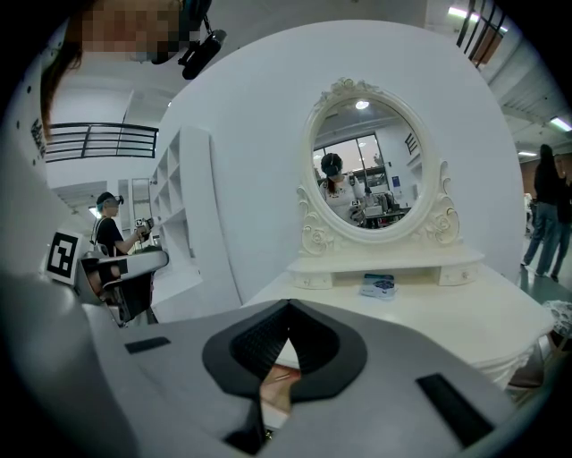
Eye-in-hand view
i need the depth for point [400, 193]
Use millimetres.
422 mm
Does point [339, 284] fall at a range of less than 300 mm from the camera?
no
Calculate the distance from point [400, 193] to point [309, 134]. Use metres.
0.442 m
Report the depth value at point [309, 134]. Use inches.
19.8 in
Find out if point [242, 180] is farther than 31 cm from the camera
yes
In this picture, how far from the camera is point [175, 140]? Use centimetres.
75.6 cm
